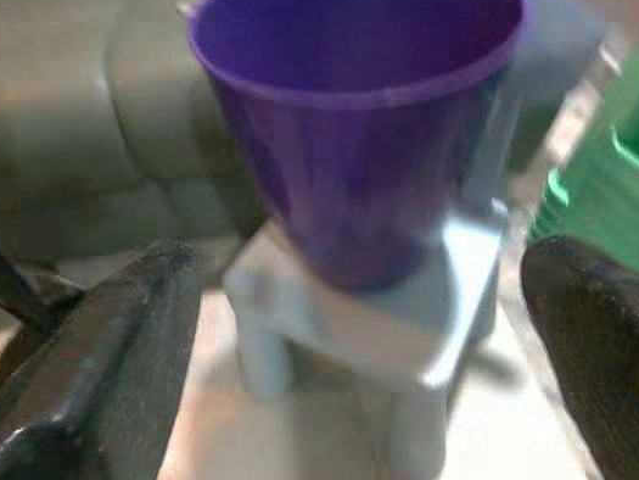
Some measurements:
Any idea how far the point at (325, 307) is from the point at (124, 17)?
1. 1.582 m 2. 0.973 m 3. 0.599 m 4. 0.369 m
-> 3.
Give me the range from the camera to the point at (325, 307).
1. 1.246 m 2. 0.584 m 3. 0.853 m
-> 2.
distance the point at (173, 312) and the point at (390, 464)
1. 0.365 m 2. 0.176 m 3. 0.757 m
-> 3.
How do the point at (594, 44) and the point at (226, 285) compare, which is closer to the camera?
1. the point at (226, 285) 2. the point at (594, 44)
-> 2.
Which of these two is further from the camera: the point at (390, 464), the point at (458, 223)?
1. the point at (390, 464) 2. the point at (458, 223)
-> 1.
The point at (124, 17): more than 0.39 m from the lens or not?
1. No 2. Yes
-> 2.
